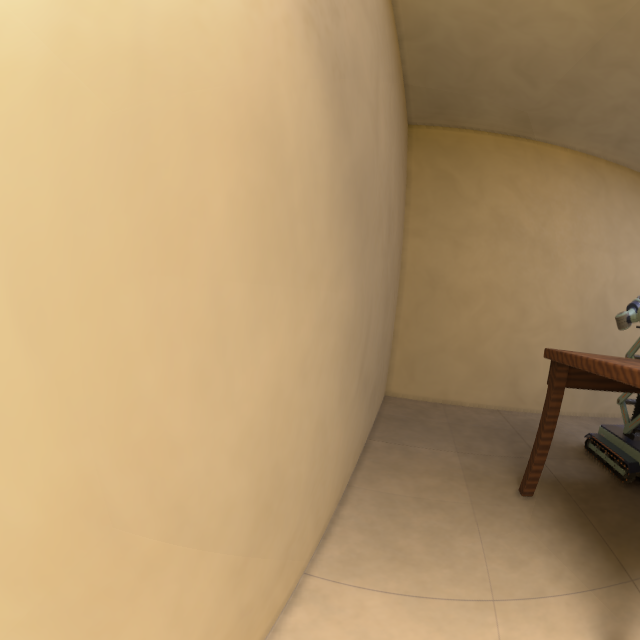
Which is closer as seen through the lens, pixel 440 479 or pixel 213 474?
pixel 213 474

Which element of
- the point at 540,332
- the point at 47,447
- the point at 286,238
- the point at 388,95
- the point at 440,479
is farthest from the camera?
the point at 540,332

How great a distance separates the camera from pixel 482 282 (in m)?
2.712

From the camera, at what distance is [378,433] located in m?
1.965

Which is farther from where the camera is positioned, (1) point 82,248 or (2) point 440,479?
(2) point 440,479

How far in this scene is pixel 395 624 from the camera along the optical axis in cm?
50.5

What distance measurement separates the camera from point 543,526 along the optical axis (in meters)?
0.844

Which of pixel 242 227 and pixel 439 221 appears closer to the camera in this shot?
pixel 242 227

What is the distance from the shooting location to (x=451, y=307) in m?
2.808

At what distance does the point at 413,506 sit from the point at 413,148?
3.270 m

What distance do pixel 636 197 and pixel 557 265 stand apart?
1.683 metres

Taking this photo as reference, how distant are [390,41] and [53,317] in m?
2.029

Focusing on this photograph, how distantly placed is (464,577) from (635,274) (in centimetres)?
366.4

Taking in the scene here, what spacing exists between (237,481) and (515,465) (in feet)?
6.048

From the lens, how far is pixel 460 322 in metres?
2.781

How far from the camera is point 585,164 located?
2.263 m

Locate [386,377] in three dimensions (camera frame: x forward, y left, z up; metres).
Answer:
(2.877, -0.641, -0.554)

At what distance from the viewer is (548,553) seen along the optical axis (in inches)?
26.61

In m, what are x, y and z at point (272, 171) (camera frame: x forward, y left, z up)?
(0.314, 0.053, 0.167)

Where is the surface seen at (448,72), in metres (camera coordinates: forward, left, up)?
(1.902, -1.124, 2.164)

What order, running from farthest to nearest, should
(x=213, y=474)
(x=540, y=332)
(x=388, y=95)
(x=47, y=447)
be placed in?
(x=540, y=332)
(x=388, y=95)
(x=213, y=474)
(x=47, y=447)

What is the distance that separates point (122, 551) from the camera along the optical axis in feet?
0.486

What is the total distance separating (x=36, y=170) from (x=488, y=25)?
2.716m
